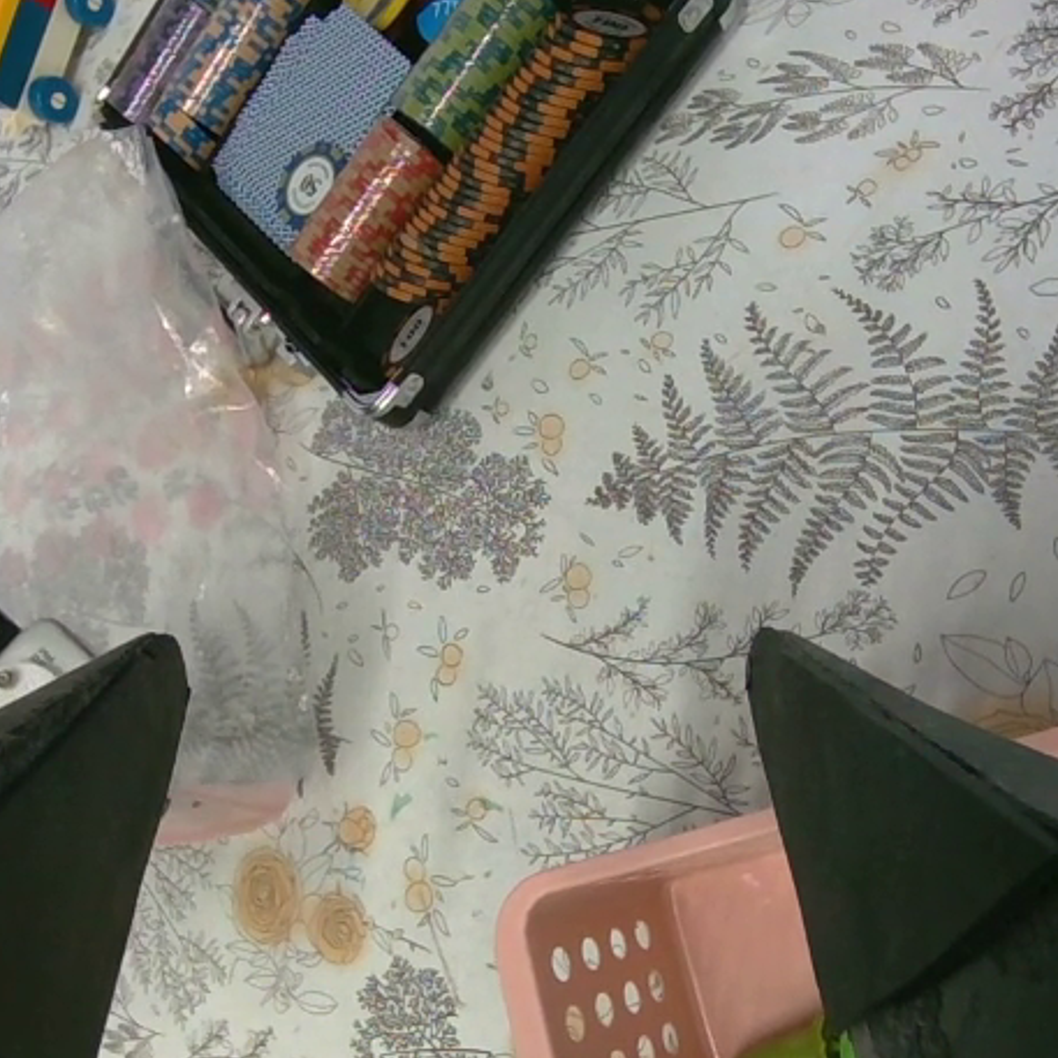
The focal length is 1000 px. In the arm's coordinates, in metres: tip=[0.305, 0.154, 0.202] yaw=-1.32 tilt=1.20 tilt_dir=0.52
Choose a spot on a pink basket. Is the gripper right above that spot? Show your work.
Pink basket: at (647, 938)
Going straight down, the gripper lands at: (831, 720)
Gap right in the picture ≈ -0.053 m
Gap up in the picture ≈ -0.064 m
Picture right, in the arm's axes = (cos(yaw), sin(yaw)) = (cos(-1.32), sin(-1.32)) = (0.248, -0.969)
Picture up, in the arm's axes = (-sin(yaw), cos(yaw)) = (0.969, 0.248)
Move = gap right · picture right + gap up · picture up = -0.053 · (0.248, -0.969) + (-0.064) · (0.969, 0.248) = (-0.075, 0.035) m
New position = tip + move = (0.305, 0.154) + (-0.075, 0.035) = (0.230, 0.189) m
Length of the move = √((-0.075)² + 0.035²) = 0.083 m
Lined up (within 0.02 m)? 0.083 ≥ 0.02, so no
